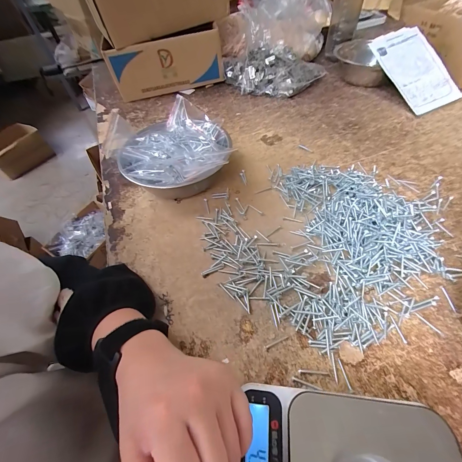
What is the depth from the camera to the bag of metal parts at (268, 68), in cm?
68.9
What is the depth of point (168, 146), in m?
0.416
